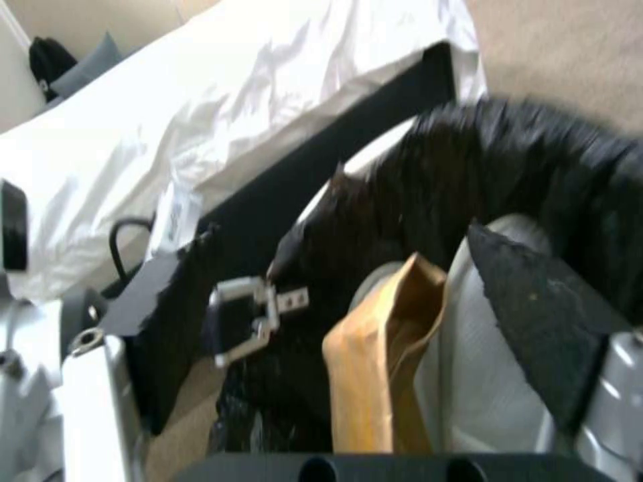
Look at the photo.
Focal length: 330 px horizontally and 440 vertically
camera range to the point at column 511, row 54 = 1.273 m
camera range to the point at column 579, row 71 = 1.020 m
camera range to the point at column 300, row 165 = 0.706 m
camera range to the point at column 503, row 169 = 0.193 m
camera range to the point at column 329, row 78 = 0.634 m
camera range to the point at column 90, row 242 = 0.549 m
